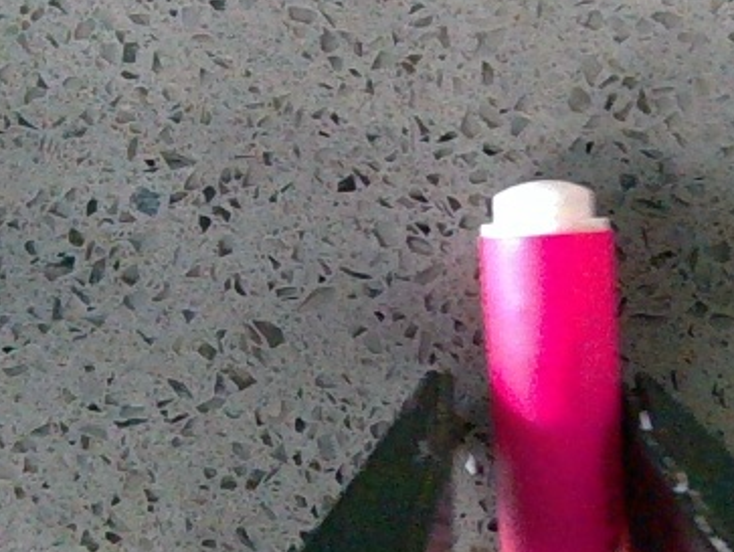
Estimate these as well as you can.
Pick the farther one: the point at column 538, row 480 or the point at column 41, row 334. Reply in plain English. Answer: Checking the point at column 538, row 480 against the point at column 41, row 334, the farther from the camera turns out to be the point at column 41, row 334.
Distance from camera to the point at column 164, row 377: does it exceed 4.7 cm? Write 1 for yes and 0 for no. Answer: 1
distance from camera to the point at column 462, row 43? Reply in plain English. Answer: Measured from the camera, the point at column 462, row 43 is 10.0 cm away.
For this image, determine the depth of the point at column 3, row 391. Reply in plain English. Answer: Relative to the camera, the point at column 3, row 391 sits at a depth of 11.5 cm.
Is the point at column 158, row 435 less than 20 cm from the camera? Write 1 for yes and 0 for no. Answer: 1
